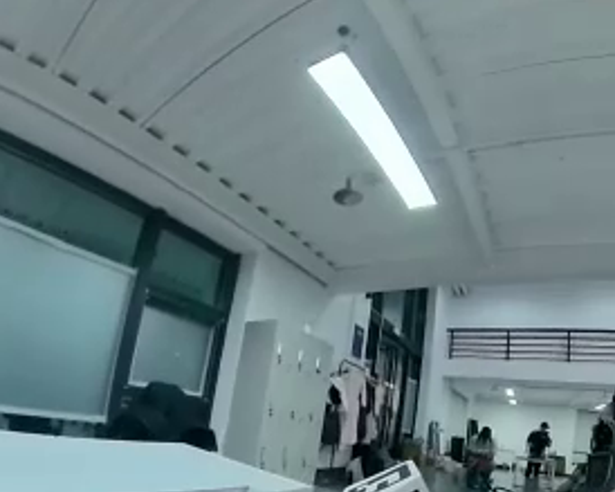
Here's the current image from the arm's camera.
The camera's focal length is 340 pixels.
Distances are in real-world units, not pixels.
### What's the length of the vector from the point at (474, 95) to the point at (474, 259)? Answer in a sentence.
The actual distance between the point at (474, 95) and the point at (474, 259) is close to 191 cm.

### Estimate depth: the point at (335, 448). Answer in a sentence.
In this image, the depth of the point at (335, 448) is roughly 355 cm.

### please estimate depth for the point at (366, 205)
Answer in a sentence.
From the lens, the point at (366, 205) is about 315 cm away.

### Find the distance between the point at (147, 104) and the camera. Answer in a sentence.
In camera coordinates, the point at (147, 104) has a depth of 237 cm.

### Which lies at a shorter distance from the camera: the point at (474, 95) or the point at (286, 266)? Answer in a sentence.
Of the point at (474, 95) and the point at (286, 266), nearest the camera position is the point at (474, 95).

### How distant is the point at (366, 205) from the point at (335, 448)? Answer in a sentence.
The straight-line distance between the point at (335, 448) and the point at (366, 205) is 280 cm.

### Is the distance from the camera to the point at (474, 259) smaller than the distance from the camera to the point at (99, 335)?
no

### How far is it from the point at (286, 266) over to the point at (147, 104)? Answer in a sentence.
The segment joining the point at (286, 266) and the point at (147, 104) has a length of 206 cm.

